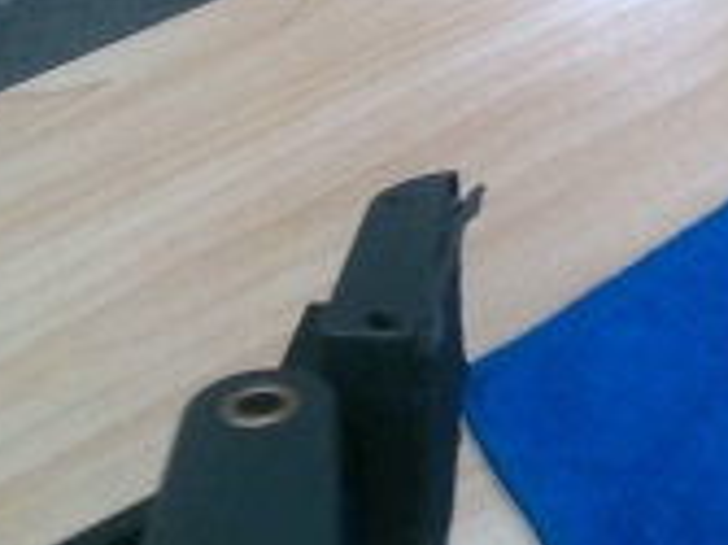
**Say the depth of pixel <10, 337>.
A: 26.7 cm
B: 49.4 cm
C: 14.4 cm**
A

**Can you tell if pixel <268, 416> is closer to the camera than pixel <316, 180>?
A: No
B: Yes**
B

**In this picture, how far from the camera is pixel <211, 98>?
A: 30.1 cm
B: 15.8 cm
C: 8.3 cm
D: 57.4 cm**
A

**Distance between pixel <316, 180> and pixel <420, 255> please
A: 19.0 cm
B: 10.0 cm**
A

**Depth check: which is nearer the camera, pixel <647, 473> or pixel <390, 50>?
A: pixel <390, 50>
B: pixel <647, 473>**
B

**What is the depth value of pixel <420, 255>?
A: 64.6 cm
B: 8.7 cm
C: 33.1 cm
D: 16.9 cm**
B

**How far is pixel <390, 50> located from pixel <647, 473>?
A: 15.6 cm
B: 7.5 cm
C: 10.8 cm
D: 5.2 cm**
A

